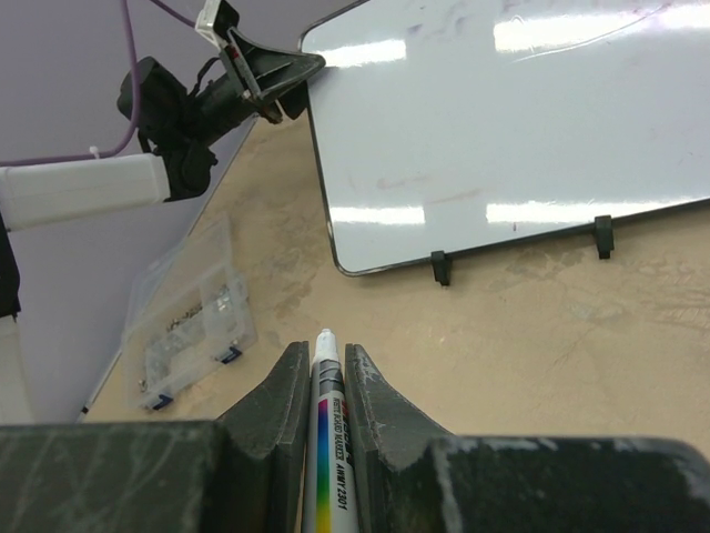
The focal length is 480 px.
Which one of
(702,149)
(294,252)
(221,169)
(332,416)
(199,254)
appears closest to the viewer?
(332,416)

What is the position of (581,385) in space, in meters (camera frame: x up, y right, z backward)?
(-0.098, 0.185, -0.399)

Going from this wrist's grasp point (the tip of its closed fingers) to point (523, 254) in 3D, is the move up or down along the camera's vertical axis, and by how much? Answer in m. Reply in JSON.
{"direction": "up", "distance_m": 0.040}

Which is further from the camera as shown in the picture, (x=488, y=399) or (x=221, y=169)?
(x=221, y=169)

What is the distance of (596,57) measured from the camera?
43.0cm

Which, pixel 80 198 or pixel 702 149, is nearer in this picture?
pixel 702 149

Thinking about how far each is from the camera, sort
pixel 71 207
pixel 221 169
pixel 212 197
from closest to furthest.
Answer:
pixel 71 207, pixel 212 197, pixel 221 169

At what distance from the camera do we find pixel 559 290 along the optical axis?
0.450 meters

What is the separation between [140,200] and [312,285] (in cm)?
22.2

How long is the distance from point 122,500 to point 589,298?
0.460 metres

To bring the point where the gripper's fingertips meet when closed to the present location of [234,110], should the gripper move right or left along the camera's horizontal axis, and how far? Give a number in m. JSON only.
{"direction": "left", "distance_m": 0.135}

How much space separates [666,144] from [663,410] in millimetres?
215

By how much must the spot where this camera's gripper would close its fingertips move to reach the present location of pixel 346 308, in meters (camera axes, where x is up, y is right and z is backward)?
(-0.020, -0.003, -0.411)

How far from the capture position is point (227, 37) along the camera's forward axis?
560mm

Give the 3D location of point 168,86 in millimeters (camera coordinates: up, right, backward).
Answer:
(203, -211, -535)

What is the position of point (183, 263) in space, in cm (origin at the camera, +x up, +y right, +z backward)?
(0.4, -27.8, -76.7)

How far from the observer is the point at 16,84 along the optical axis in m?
0.633

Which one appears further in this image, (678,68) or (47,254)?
(47,254)

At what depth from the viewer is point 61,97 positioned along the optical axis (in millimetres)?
680

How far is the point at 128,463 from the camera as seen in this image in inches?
1.27

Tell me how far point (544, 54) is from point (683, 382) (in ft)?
0.989

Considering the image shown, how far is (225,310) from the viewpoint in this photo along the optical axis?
0.635 m

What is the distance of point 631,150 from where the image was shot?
0.420 metres

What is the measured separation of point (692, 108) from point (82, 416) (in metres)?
0.844

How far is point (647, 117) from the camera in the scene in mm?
415

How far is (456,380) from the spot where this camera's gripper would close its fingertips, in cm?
33.0

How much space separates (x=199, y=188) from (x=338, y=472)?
0.522 metres
